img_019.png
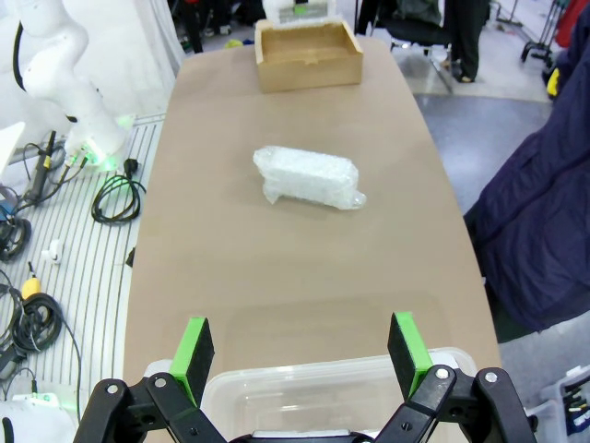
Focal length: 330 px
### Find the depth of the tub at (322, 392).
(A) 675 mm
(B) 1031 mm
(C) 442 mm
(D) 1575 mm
C

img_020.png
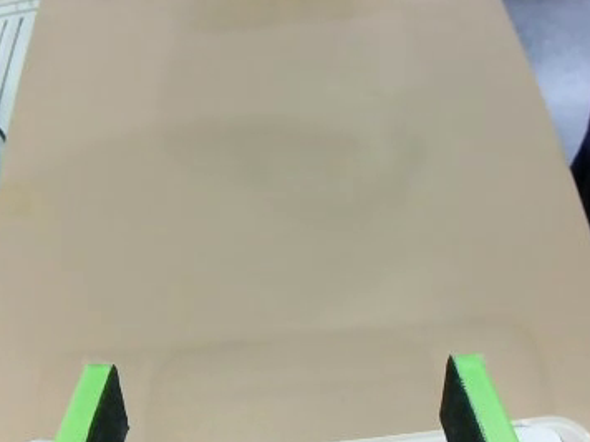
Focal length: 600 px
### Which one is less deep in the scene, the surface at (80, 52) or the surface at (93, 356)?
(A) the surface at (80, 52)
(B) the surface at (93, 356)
B

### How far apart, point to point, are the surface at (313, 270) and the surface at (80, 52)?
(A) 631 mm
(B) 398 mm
B

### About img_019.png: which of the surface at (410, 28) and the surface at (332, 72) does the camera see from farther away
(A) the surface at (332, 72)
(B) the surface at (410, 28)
B

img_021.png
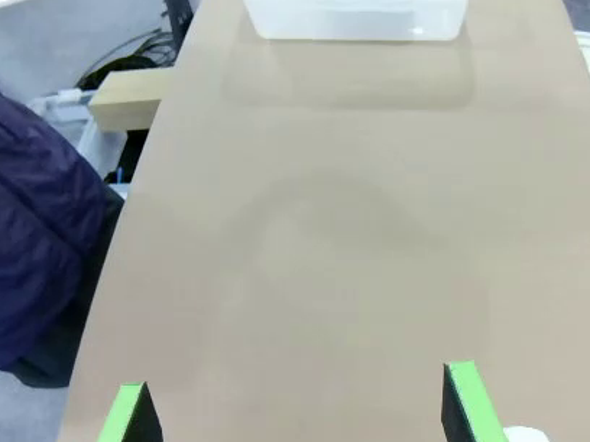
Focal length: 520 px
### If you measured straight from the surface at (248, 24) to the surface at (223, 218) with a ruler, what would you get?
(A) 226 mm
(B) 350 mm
B

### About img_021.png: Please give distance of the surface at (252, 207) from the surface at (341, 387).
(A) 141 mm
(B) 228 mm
B

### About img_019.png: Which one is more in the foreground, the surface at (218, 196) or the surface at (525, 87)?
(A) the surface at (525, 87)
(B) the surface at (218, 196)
B

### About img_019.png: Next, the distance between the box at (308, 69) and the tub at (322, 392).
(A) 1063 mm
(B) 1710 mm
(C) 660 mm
C

